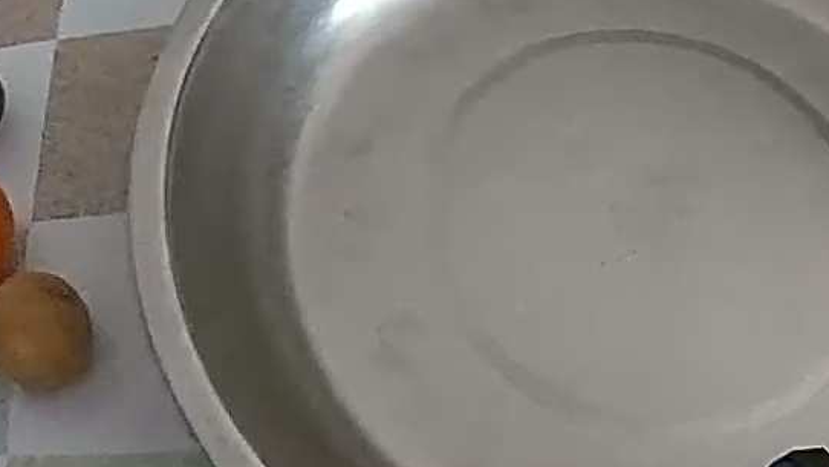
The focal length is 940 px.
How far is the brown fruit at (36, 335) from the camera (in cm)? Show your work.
Physical size ~ 2.6 cm
Opposite edges: (36, 271), (36, 389)
Size in the image = 389 - 271 = 118 px
Distance from the camera = focal length * physical size / size in the image = 940 * 2.6 / 118 = 20.7 cm
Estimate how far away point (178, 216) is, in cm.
18.9
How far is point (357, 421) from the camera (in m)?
0.191
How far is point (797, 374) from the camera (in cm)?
19.0
